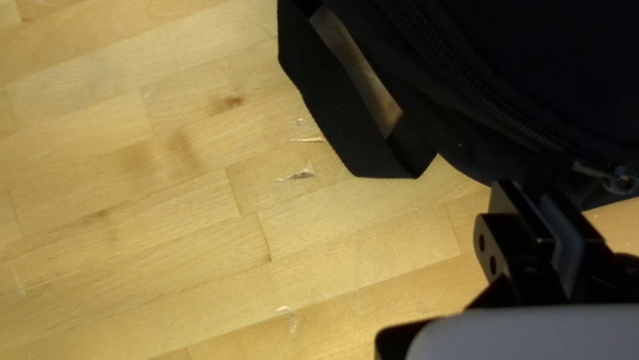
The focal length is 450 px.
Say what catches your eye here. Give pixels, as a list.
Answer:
- zip (480, 94)

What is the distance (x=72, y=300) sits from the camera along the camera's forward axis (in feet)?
0.82

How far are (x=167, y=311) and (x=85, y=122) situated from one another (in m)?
0.11

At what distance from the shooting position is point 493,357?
7.2cm

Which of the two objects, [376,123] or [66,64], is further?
[66,64]

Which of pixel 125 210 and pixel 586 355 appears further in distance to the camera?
pixel 125 210

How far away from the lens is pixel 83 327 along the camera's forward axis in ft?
0.81

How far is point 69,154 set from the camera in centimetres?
25.1

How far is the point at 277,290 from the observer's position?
23.7cm

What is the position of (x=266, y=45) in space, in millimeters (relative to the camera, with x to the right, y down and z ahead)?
(-28, -71, 241)

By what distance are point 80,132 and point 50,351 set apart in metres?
0.12

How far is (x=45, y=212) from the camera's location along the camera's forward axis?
0.25m

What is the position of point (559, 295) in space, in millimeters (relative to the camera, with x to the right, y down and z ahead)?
(57, 27, 103)

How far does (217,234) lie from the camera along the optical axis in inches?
9.49

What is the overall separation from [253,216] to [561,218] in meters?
0.15

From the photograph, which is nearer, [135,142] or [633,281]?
[633,281]

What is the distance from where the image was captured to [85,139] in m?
0.25

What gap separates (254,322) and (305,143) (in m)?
0.10
